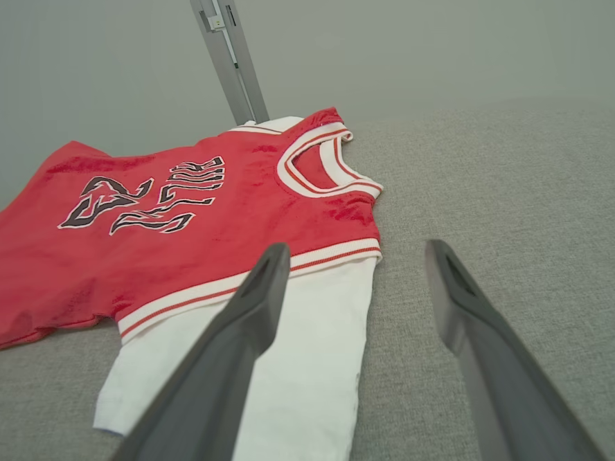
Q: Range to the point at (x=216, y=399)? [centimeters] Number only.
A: 6.6
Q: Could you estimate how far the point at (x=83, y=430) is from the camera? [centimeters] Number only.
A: 18.5
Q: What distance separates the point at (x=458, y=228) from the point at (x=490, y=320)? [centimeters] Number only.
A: 16.9
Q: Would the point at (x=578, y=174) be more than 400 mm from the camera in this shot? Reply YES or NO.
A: NO.
